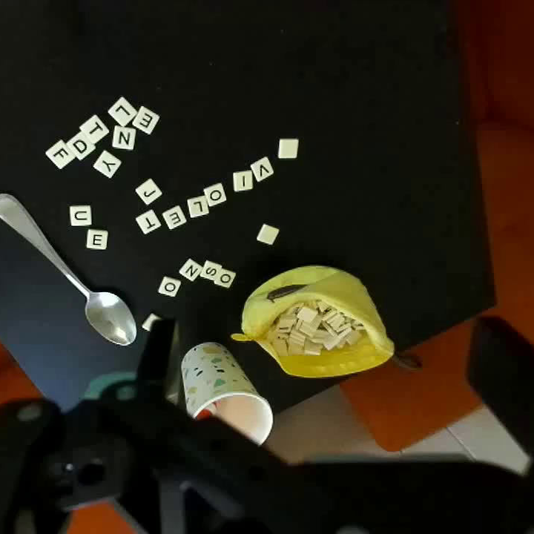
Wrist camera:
Which edge of the image, left or right, should be trimmed inward to remove the spoon at <62, 263> while keeping the letters at <174, 217>?
a) left
b) right
a) left
Looking from the bottom of the picture upward, is the spoon at <62, 263> seen later than the speckled cup at <216, 372>?
a) yes
b) no
a) yes
Would it be false to say the yellow pouch at <340, 364> is to the left of the spoon at <62, 263> from the camera's view?
a) no
b) yes
b) yes
If the yellow pouch at <340, 364> were pushed sideways until it fit snugly against the letters at <174, 217>, which way would it travel in the photo, left or right?
a) left
b) right
a) left
